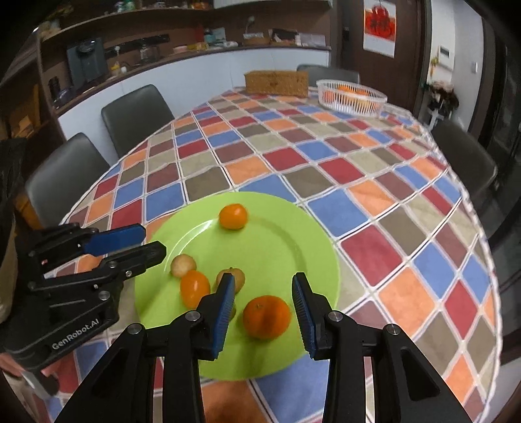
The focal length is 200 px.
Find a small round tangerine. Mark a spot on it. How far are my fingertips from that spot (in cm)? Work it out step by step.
Where the fingertips would meet: pixel (265, 279), depth ≈ 12.9 cm
Small round tangerine: pixel (233, 216), depth ≈ 23.2 cm
Forward = object depth − fingertip depth = 23.2 − 12.9 = 10.3 cm
Right of the fingertips ≈ -3.6 cm
Down from the fingertips ≈ -4.5 cm
Distance = √(forward² + right² + down²) = √(10.3² + (-3.6)² + (-4.5)²) = 11.8 cm
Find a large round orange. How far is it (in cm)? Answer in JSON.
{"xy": [266, 317], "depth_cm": 14.7}
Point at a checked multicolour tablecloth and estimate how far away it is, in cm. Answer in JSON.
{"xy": [326, 163], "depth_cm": 34.4}
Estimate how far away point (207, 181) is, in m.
0.323
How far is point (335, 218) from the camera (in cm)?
25.7
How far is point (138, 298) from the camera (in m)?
0.173
